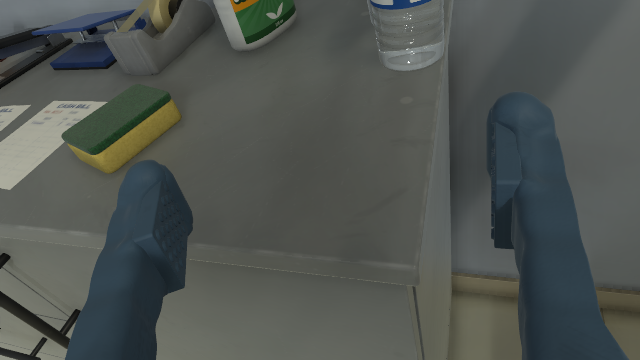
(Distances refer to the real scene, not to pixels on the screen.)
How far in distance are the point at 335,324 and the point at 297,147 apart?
0.513ft

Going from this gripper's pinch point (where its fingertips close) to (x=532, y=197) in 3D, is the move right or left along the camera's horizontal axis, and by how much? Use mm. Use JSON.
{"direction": "right", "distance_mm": 44}

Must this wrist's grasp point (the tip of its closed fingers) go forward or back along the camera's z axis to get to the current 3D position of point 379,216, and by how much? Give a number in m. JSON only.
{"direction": "forward", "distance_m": 0.134}

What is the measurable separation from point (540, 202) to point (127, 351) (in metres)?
0.091

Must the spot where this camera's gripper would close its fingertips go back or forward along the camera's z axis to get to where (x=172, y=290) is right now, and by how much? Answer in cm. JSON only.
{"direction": "back", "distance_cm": 2.0}

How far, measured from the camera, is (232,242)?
0.929 feet

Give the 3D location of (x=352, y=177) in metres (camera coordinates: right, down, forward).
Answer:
(0.024, -0.002, 0.302)

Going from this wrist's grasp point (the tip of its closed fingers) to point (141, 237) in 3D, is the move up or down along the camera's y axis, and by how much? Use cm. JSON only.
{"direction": "down", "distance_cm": 2.0}

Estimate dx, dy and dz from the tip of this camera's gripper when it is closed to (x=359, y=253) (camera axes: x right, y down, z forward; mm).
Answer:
(23, 51, 117)

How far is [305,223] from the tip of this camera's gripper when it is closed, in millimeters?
149

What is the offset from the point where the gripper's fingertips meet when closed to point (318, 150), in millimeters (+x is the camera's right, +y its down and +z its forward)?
(-3, -19, 198)

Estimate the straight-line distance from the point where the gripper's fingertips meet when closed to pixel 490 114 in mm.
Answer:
53

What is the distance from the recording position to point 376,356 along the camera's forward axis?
0.379 m

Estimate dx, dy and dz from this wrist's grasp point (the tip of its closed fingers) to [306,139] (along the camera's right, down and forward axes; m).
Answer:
(-0.014, -0.029, 0.213)

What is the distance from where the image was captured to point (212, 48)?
53.8cm

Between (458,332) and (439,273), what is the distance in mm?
509

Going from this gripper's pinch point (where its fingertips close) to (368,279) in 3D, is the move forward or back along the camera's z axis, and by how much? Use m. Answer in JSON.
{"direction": "forward", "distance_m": 0.123}

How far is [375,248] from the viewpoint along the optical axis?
25.2 cm

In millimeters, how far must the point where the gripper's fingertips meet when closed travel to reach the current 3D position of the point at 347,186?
162

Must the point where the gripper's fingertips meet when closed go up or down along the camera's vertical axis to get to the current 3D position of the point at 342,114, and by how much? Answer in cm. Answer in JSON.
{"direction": "up", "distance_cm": 5.3}
